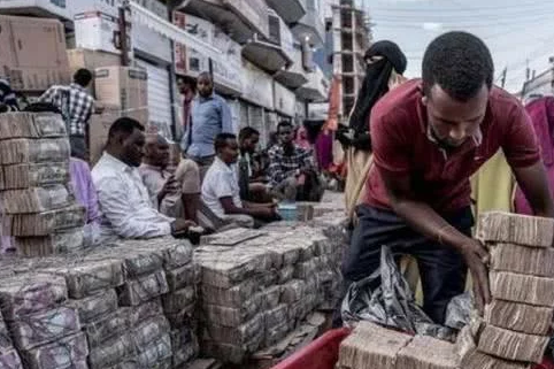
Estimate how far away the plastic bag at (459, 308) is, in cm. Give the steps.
Opposite edges: (468, 291), (453, 329)
Actual size: about 15.4 cm
Size in the image = sqrt((468 - 453)^2 + (329 - 291)^2) = 41 px
Focal length: about 710 px
Distance = focal length * actual size / size in the image = 710 * 15.4 / 41 = 266.7 cm
